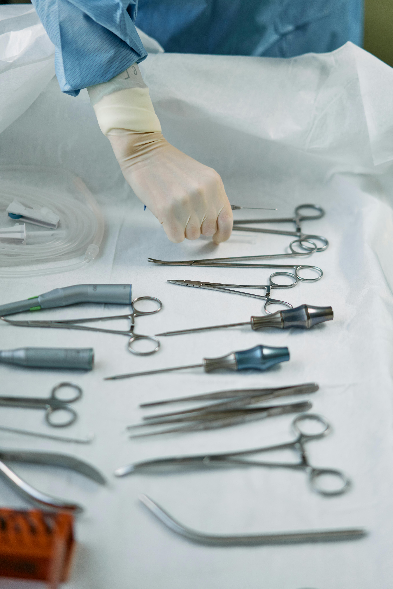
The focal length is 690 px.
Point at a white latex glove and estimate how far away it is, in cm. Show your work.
Pixel: (159, 162)
Edge pixels: (103, 83), (218, 242)
Size in pixels = sqrt((218 - 103)**2 + (242 - 83)**2) = 196 px
Actual size ~ 20.8 cm
Distance = focal length * actual size / size in pixels = 690 * 20.8 / 196 = 73.2 cm
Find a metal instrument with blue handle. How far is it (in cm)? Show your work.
Pixel: (229, 361)
Edge pixels: (105, 378), (287, 354)
Size in pixels = sqrt((287 - 105)**2 + (378 - 354)**2) = 184 px
Actual size ~ 15.8 cm
Distance = focal length * actual size / size in pixels = 690 * 15.8 / 184 = 59.2 cm
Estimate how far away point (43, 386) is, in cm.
57.8
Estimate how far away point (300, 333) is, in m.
0.650
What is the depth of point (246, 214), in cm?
84.1
